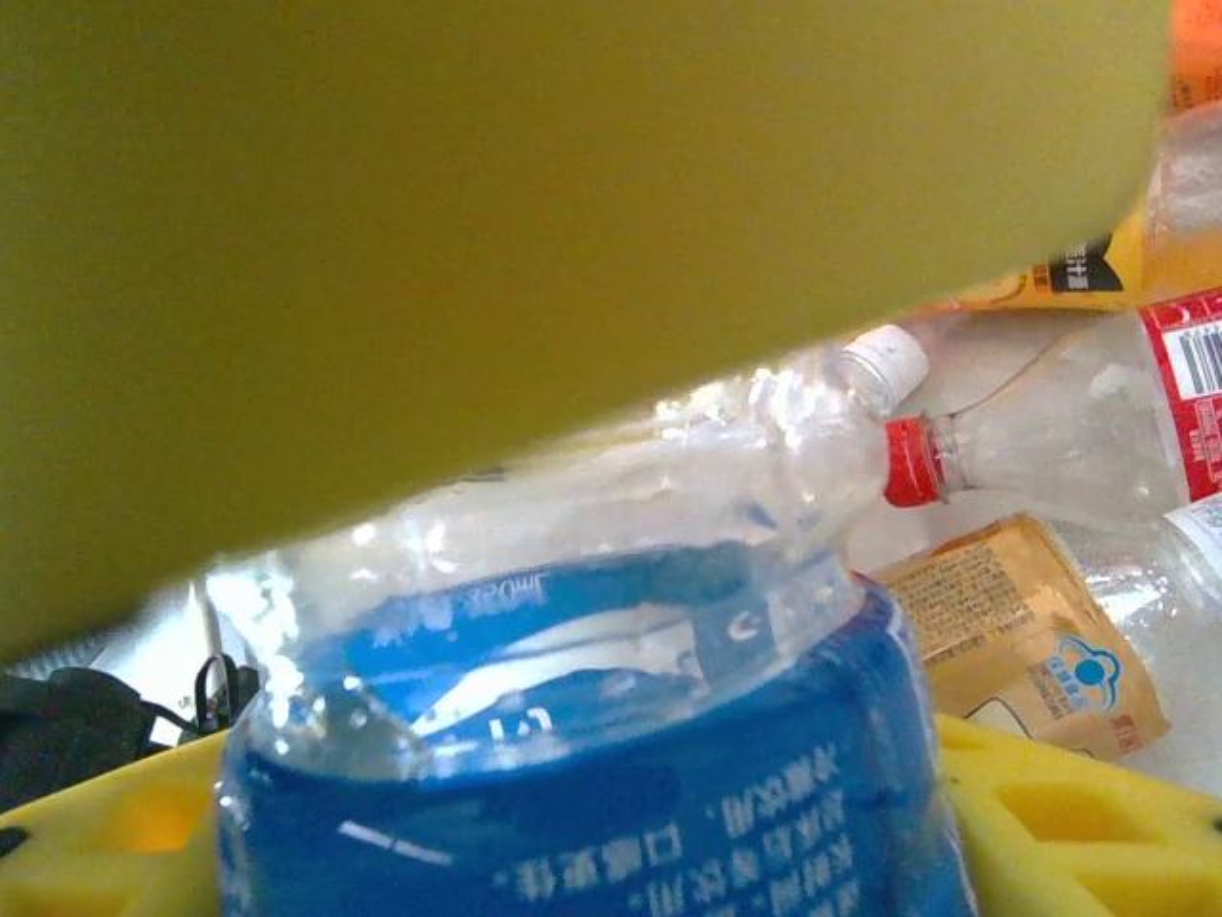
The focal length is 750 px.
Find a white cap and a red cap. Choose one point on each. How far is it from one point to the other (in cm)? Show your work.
White cap: pixel (892, 358), depth ≈ 28.9 cm
Red cap: pixel (913, 476), depth ≈ 24.4 cm
Difference across the image ≈ 4.6 cm
Depth difference = 28.9 - 24.4 = 4.5 cm
Distance = √(difference across the image² + depth difference²) = √(4.6² + 4.5²) = 6.4 cm
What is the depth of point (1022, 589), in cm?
18.5
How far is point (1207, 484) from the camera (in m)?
0.193
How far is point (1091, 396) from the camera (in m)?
0.212
